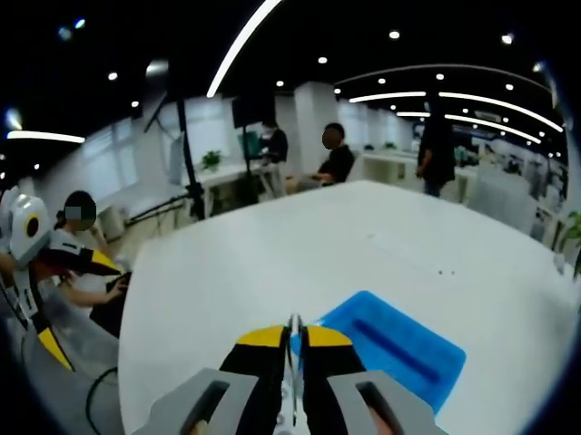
How far away from the viewer does the container at column 389, row 349 sit? A rough figure will do.
0.2 m
Hey, which is nearer the camera, the point at column 217, row 118 or the point at column 294, row 147?
The point at column 217, row 118
nearer the camera? the point at column 416, row 180 or the point at column 221, row 90
The point at column 416, row 180
So how far away from us is the point at column 161, row 204 in this picture? A rough figure will do.
0.6 m
